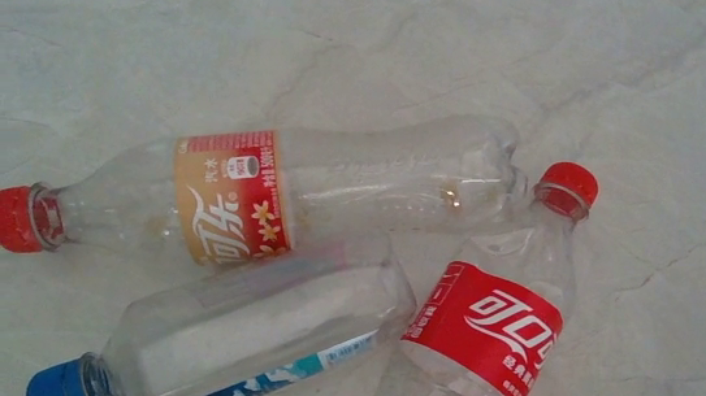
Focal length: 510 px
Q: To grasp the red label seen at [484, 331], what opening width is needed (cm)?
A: 5.7 centimetres
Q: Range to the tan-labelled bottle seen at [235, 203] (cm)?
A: 21.9 centimetres
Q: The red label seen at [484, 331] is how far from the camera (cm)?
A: 21.4 centimetres
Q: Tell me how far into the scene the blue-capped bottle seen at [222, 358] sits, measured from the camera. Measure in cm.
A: 20.6 centimetres
